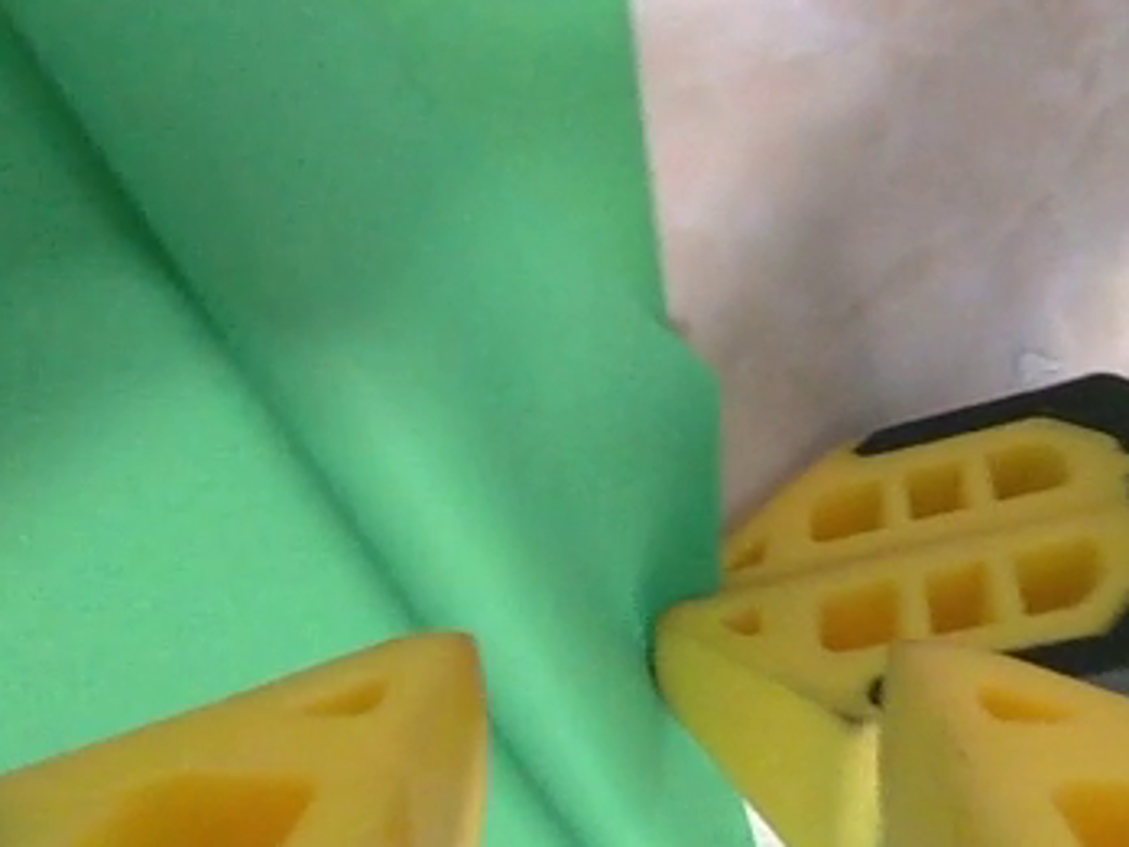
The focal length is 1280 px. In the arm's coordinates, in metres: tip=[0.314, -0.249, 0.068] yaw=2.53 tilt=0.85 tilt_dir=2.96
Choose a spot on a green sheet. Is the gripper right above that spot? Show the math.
Green sheet: at (27, 507)
Spot straight below the gripper: (309, 519)
Error right in the image ≈ -0.027 m
Error up in the image ≈ 0.008 m
Image right, in the arm's axes = (cos(yaw), sin(yaw)) = (cos(2.53), sin(2.53)) = (-0.819, 0.574)
Image up, in the arm's axes = (-sin(yaw), cos(yaw)) = (-0.574, -0.819)
Move = error right × image right + error up × image up = -0.027 × (-0.819, 0.574) + 0.008 × (-0.574, -0.819) = (0.018, -0.022) m
Target = tip + move = (0.314, -0.249) + (0.018, -0.022) = (0.332, -0.271) m
Distance to move = √(0.018² + (-0.022)²) = 0.028 m
Lined up (within 0.02 m)? 0.028 ≥ 0.02, so no
